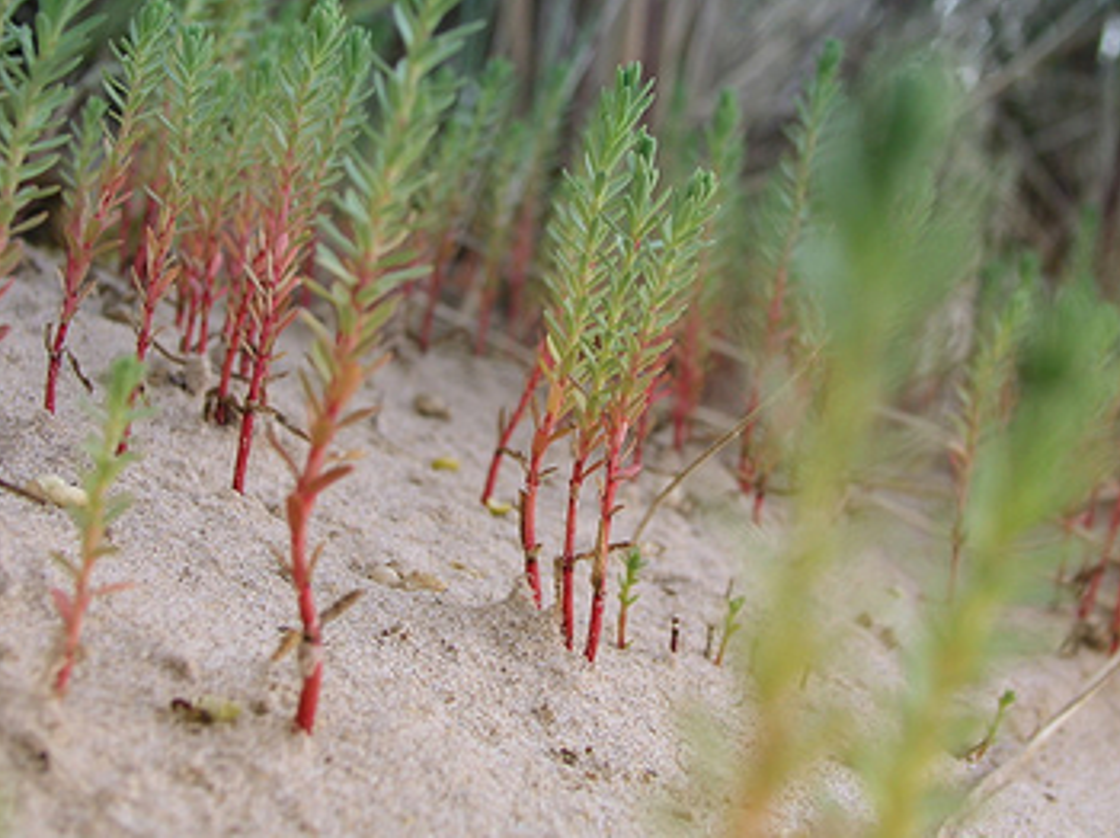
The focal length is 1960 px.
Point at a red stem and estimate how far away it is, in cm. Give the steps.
Position in the image: (606, 535)
Endpoints: (590, 660), (619, 423)
Span in the image = √((619 − 590)² + (660 − 423)²) = 239 px
Physical span ≈ 8.1 cm
Distance = focal length × physical span ÷ span in the image = 1960 × 8.1 ÷ 239 = 66.4 cm
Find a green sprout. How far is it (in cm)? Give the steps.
Position in the image: (97, 513)
Endpoints: (59, 695), (129, 356)
Span in the image = √((129 − 59)² + (695 − 356)²) = 346 px
Physical span ≈ 9.8 cm
Distance = focal length × physical span ÷ span in the image = 1960 × 9.8 ÷ 346 = 55.5 cm
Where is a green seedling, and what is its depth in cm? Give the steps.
Position in the image: (577, 289)
Endpoints: (532, 596), (622, 71)
Span in the image = √((622 − 532)² + (596 − 71)²) = 533 px
Physical span ≈ 17.8 cm
Distance = focal length × physical span ÷ span in the image = 1960 × 17.8 ÷ 533 = 65.5 cm
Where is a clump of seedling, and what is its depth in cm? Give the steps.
Position in the image: (609, 321)
Endpoints: (564, 634), (635, 65)
Span in the image = √((635 − 564)² + (634 − 65)²) = 573 px
Physical span ≈ 19.3 cm
Distance = focal length × physical span ÷ span in the image = 1960 × 19.3 ÷ 573 = 66.0 cm
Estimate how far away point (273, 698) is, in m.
0.594
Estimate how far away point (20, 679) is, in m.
0.562
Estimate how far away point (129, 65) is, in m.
0.690
